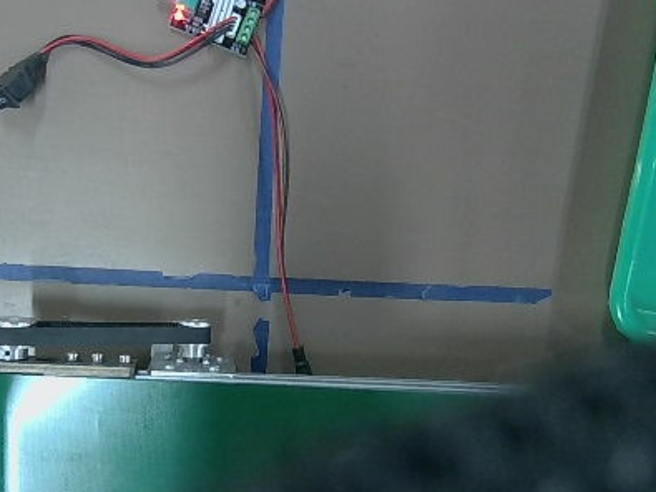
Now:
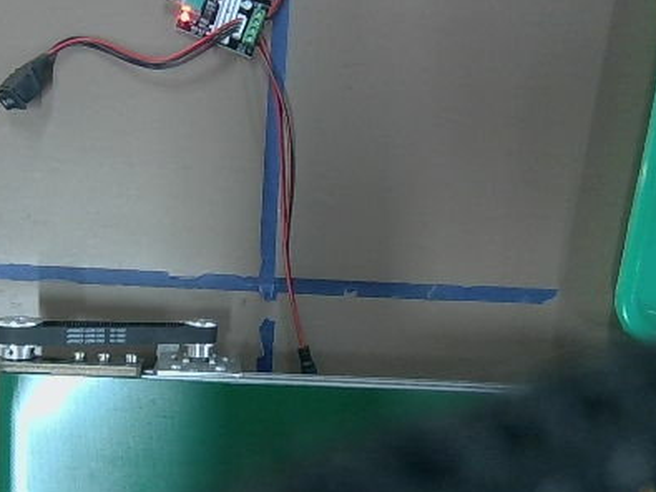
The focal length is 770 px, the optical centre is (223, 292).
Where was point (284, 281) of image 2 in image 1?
[278, 281]
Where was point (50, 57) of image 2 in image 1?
[43, 56]
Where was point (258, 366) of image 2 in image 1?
[252, 366]
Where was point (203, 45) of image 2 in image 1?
[197, 44]
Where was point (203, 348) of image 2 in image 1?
[197, 348]
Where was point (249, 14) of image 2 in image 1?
[244, 12]
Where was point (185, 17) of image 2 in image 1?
[179, 16]
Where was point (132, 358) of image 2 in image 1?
[125, 358]
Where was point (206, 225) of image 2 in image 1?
[200, 224]
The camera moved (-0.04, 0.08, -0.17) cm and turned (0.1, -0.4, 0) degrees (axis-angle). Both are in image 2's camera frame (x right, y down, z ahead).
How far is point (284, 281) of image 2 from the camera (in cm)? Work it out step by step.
Match in image 1: (278, 281)
Lens distortion: small
Corrected for the turn = (278, 281) rotated by (-0.1, 0.4, 0) degrees = (283, 282)
Shift in x = 283 - 284 = -1 px, too small to triangulate
Estimated depth ≈ 48.6 cm
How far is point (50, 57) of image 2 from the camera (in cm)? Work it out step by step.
Match in image 1: (43, 56)
Lens distortion: small
Corrected for the turn = (43, 56) rotated by (-0.1, 0.4, 0) degrees = (49, 58)
Shift in x = 49 - 50 = -1 px, too small to triangulate
Estimated depth ≈ 46.6 cm
